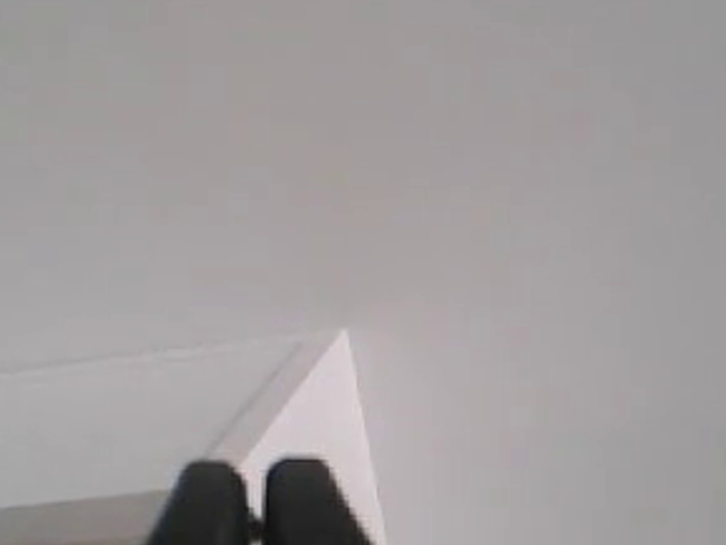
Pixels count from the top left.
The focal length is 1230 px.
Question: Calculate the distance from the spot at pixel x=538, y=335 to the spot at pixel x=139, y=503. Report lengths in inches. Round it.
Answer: 11 inches

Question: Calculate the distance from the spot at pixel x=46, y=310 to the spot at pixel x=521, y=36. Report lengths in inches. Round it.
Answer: 13 inches

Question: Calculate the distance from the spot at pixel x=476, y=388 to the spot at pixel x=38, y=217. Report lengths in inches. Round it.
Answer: 11 inches

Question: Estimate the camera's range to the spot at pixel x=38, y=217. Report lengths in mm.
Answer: 717 millimetres

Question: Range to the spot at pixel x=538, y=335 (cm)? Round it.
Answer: 68 centimetres

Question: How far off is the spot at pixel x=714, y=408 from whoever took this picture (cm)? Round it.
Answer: 67 centimetres

